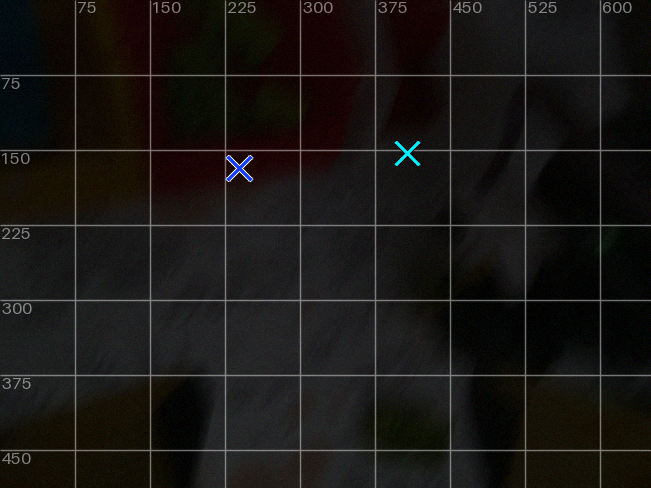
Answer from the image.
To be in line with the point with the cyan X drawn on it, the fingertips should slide 5 cm right.
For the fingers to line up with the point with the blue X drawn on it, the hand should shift 6 cm left.
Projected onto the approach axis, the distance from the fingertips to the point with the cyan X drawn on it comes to 22 cm.
